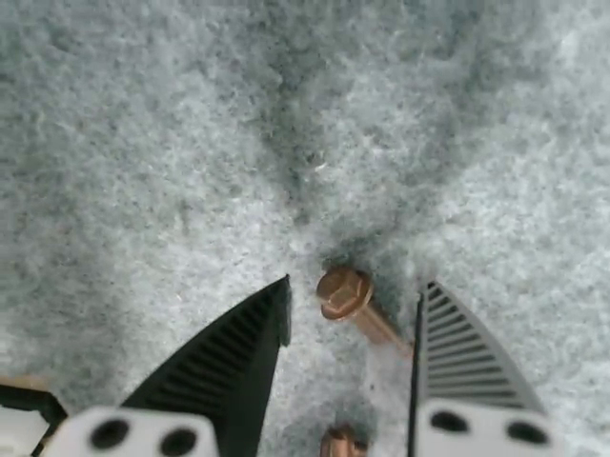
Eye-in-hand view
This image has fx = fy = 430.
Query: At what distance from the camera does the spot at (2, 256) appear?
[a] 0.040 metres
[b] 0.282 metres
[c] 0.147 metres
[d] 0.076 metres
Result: [c] 0.147 metres
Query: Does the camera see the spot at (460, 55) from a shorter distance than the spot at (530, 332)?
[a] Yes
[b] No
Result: [a] Yes
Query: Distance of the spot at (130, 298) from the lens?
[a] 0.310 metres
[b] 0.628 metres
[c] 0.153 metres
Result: [c] 0.153 metres
